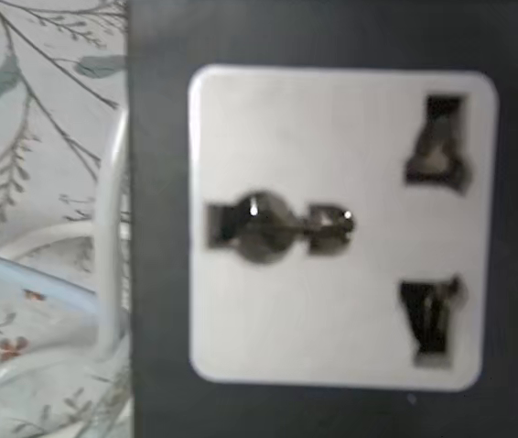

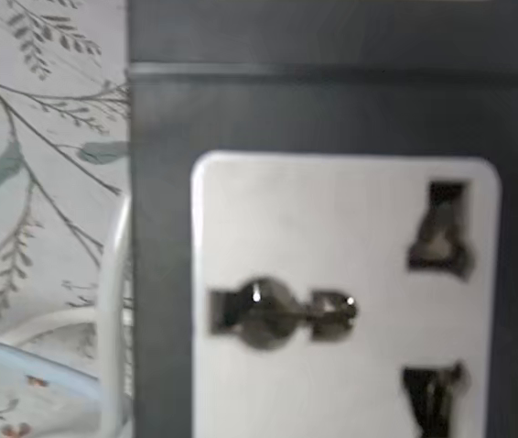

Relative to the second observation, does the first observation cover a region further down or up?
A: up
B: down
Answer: B
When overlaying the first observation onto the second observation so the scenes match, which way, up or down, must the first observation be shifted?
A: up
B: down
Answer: B
